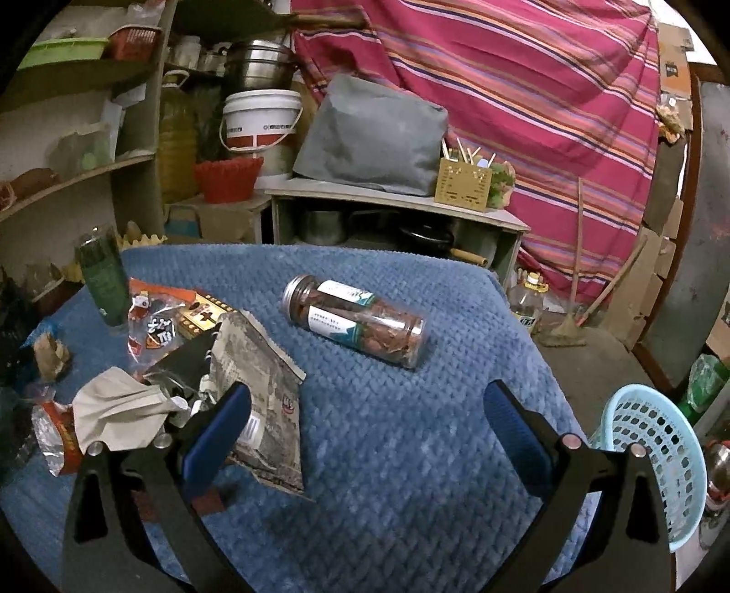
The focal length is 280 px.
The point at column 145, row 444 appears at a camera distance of 4.2 inches.
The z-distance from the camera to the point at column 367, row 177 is 31.4 inches.
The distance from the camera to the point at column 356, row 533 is 5.0 inches.
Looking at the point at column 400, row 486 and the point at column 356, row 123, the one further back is the point at column 356, row 123.
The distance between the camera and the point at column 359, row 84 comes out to 27.0 inches.
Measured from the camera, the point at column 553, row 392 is 9.1 inches away.
